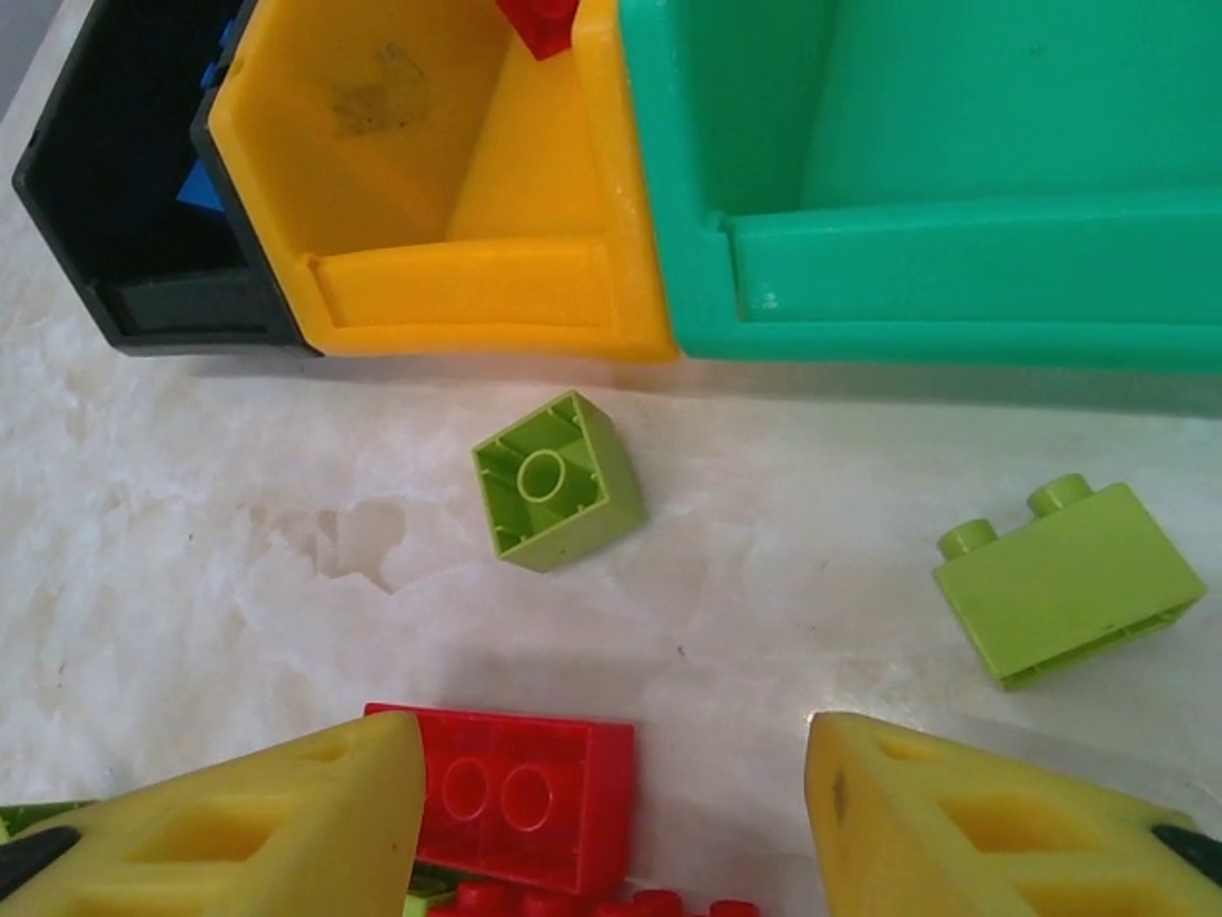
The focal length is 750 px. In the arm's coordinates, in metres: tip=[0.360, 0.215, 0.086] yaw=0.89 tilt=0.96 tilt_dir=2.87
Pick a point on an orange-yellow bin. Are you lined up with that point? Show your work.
Orange-yellow bin: pixel (440, 182)
Spot straight below the gripper: (791, 761)
Gap right in the image ≈ -0.094 m
Gap up in the image ≈ 0.178 m
Image right, in the arm's axes = (cos(yaw), sin(yaw)) = (cos(0.89), sin(0.89)) = (0.629, 0.777)
Image up, in the arm's axes = (-sin(yaw), cos(yaw)) = (-0.777, 0.629)
Move = gap right * image right + gap up * image up = -0.094 * (0.629, 0.777) + 0.178 * (-0.777, 0.629) = (-0.197, 0.039) m
Target = tip + move = (0.360, 0.215) + (-0.197, 0.039) = (0.163, 0.254) m
Length of the move = sqrt((-0.197)^2 + 0.039^2) = 0.201 m
Lined up (within 0.02 m)? 0.201 >= 0.02, so no
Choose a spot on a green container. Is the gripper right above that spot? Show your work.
Green container: pixel (892, 180)
Spot straight below the gripper: (791, 761)
Gap right in the image ≈ 0.040 m
Gap up in the image ≈ 0.129 m
Image right, in the arm's axes = (cos(yaw), sin(yaw)) = (cos(0.89), sin(0.89)) = (0.629, 0.777)
Image up, in the arm's axes = (-sin(yaw), cos(yaw)) = (-0.777, 0.629)
Move = gap right * image right + gap up * image up = 0.040 * (0.629, 0.777) + 0.129 * (-0.777, 0.629) = (-0.075, 0.112) m
Target = tip + move = (0.360, 0.215) + (-0.075, 0.112) = (0.285, 0.327) m
Length of the move = sqrt((-0.075)^2 + 0.112^2) = 0.135 m
Lined up (within 0.02 m)? 0.135 >= 0.02, so no
